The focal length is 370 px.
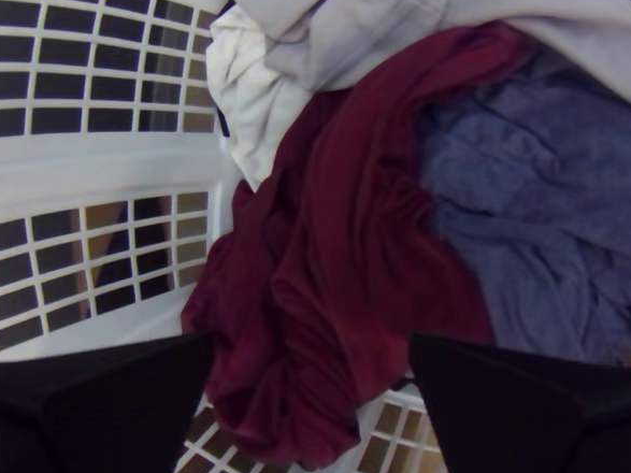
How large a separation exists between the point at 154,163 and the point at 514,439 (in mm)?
259

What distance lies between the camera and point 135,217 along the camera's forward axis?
0.242 meters

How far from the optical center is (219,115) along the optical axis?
0.277 metres

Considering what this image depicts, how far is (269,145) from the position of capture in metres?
0.261

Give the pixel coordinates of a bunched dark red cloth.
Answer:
[358,230]

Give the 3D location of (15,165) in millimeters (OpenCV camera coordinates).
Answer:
(-171, -43, 158)

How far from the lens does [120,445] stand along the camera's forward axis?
0.058 m

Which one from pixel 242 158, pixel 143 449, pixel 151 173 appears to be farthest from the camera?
pixel 242 158

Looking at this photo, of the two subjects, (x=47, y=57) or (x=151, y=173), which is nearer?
(x=47, y=57)

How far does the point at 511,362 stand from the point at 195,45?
281 mm

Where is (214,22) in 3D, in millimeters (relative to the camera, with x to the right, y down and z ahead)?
(-78, -168, 247)

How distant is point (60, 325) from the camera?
0.202 m

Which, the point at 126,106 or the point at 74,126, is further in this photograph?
the point at 126,106

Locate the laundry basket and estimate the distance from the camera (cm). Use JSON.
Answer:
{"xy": [88, 154], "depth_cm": 19.9}

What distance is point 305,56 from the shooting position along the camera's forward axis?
0.707 feet

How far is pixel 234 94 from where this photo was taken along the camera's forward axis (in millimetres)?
256

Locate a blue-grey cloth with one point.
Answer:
(550, 197)

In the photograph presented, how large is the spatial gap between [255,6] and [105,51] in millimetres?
103

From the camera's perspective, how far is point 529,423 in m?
0.054

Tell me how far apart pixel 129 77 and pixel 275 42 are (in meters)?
0.101
